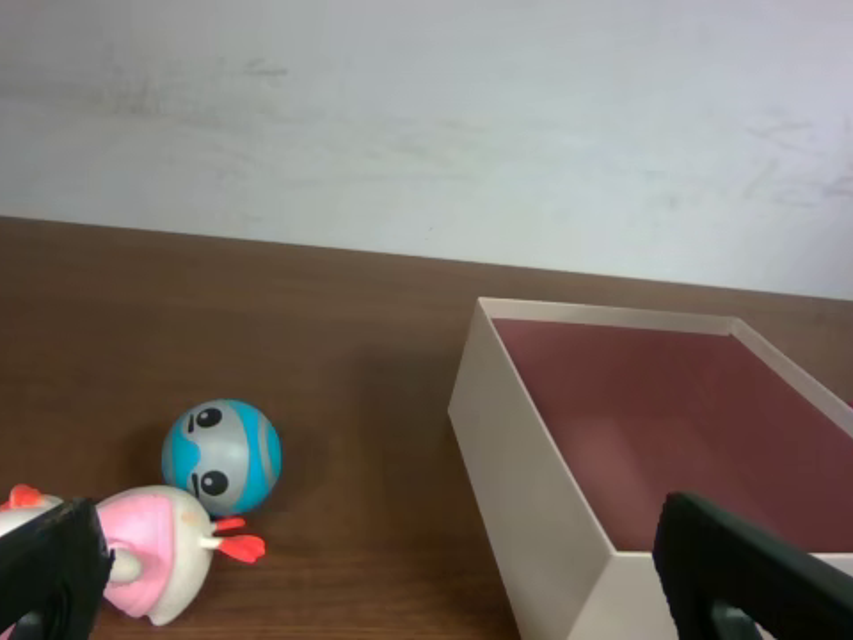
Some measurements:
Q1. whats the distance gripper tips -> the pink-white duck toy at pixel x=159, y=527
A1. About 6.8 inches

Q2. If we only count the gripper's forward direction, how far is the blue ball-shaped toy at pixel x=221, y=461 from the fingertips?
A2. About 5.6 inches

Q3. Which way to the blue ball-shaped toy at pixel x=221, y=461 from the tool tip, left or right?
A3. Left

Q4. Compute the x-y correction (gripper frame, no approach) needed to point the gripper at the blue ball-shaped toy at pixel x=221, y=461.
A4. Left by 3.0 inches / down by 4.2 inches

